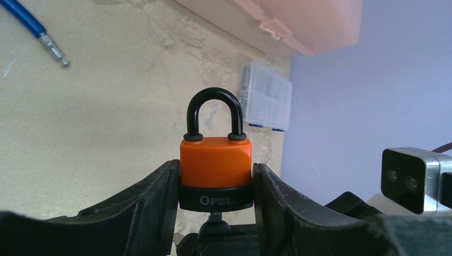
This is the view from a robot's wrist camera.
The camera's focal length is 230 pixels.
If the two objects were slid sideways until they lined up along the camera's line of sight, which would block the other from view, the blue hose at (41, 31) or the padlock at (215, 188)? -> The padlock
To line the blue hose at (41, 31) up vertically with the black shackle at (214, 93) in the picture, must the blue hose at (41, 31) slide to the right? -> Yes
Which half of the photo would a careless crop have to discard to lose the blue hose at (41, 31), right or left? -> Left
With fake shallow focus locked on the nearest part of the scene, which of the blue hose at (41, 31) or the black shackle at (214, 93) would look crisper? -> The black shackle
